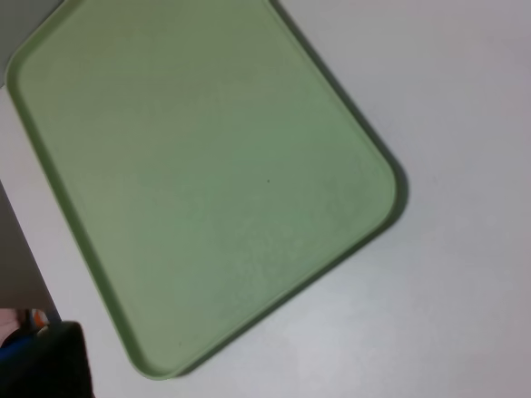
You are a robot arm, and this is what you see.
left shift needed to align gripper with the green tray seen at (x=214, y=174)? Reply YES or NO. YES
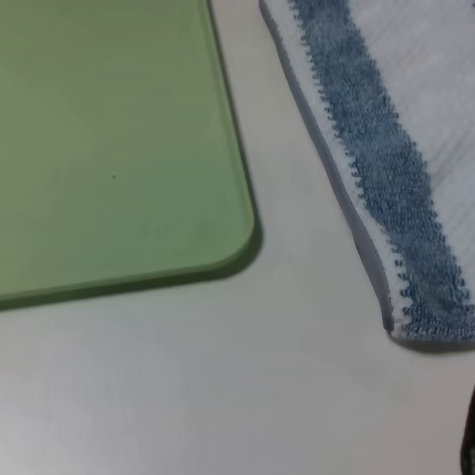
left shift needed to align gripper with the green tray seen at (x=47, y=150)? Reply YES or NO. YES
